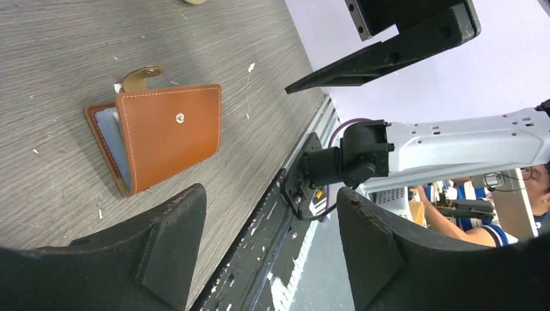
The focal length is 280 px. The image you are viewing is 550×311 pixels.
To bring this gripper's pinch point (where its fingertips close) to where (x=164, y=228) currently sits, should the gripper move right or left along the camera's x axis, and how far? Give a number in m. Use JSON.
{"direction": "left", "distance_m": 0.034}

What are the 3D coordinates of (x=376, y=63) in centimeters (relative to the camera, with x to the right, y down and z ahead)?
(7.1, -6.5, 19.5)

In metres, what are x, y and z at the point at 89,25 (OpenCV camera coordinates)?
(-0.151, -0.108, 0.226)

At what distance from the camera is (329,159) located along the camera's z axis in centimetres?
45.9

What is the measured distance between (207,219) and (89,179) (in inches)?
4.67

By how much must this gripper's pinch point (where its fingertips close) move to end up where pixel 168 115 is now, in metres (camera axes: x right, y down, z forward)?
(-0.083, -0.052, 0.075)

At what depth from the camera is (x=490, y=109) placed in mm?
629

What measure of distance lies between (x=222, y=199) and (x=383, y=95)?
1.786 ft

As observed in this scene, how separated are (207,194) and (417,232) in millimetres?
243

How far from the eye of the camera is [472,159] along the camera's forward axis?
0.38 m

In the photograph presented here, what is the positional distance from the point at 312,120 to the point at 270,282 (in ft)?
1.17

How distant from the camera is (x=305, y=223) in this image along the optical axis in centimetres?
46.0

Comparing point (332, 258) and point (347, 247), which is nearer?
point (347, 247)

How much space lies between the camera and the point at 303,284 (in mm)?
410

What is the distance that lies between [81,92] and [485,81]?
0.73 meters

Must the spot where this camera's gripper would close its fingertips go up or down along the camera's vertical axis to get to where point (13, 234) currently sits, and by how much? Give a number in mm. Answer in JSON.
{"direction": "down", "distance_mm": 27}

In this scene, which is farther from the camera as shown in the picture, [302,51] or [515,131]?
[302,51]

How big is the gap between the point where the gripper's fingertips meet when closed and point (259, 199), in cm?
22.6

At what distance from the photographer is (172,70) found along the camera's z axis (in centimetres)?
29.2

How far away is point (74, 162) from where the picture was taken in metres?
0.19

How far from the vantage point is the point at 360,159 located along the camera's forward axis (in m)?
0.41

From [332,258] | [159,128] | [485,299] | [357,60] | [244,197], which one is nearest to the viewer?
[485,299]

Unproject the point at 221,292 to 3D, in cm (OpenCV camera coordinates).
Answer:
(-5.4, 13.6, 28.0)

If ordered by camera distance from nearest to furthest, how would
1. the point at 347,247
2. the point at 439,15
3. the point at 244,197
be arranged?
the point at 347,247 → the point at 439,15 → the point at 244,197

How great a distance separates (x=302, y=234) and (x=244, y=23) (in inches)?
13.68

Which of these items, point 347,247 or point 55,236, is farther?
point 55,236

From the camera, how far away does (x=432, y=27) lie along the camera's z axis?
0.17m
